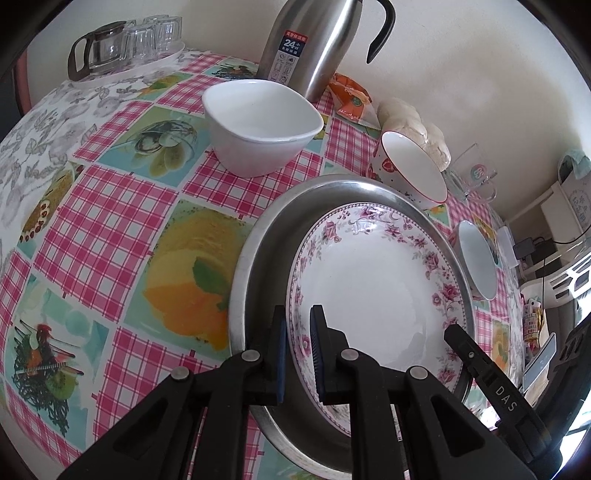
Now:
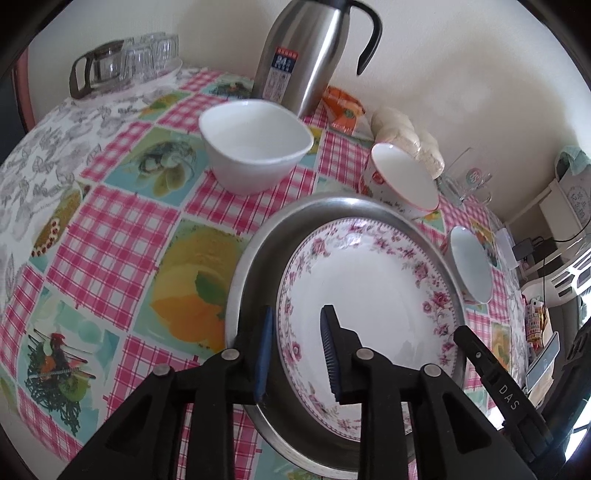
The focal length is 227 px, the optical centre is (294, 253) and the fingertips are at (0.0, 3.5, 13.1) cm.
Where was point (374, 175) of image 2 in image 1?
[384, 162]
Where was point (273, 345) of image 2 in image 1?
[286, 341]
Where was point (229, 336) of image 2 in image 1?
[233, 329]
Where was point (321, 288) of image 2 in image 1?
[332, 276]
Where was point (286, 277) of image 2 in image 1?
[297, 263]
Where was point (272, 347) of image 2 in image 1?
[286, 343]
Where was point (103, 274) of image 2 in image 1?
[92, 259]
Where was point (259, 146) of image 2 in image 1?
[266, 125]
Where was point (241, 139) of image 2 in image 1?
[247, 117]
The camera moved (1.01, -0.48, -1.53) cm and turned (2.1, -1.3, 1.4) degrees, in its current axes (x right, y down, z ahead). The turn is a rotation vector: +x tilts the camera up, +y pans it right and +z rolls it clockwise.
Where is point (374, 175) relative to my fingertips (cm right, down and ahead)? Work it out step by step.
Match in image 1: (384, 162)
Lens distortion: too large to triangulate
Depth ≈ 23.7 cm
Right of the camera ≈ 9.1 cm
Down from the camera ≈ -9.0 cm
From the fingertips = (right, down, depth) - fingertips = (9.1, -9.0, 23.7) - (0.0, 3.5, 13.1) = (9.1, -12.5, 10.6) cm
Between the fingers? no
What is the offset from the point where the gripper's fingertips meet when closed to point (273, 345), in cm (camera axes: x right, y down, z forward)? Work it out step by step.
Match in image 1: (286, 341)
Lens distortion: small
Without the rotation = (286, 341) rotated by (-2.1, 1.3, -1.4) degrees = (293, 351)
Disparity in x = 293 - 273 = 20 px
Pixels from centre = 293 - 294 = -1 px
Depth = (focal length · move right - pixels from centre · move ahead) / disparity = (227 · 1.01 - (-1) · (-1.53)) / 20 = (229.27 - 1.53) / 20 = 227.74 / 20 = 11.4 cm
Right of the camera ≈ -1.1 cm
Down from the camera ≈ 4.9 cm
From the fingertips = (right, down, depth) - fingertips = (-1.1, 4.9, 11.4) - (0.0, 3.5, 13.1) = (-1.1, 1.4, -1.7) cm
Between the fingers? yes
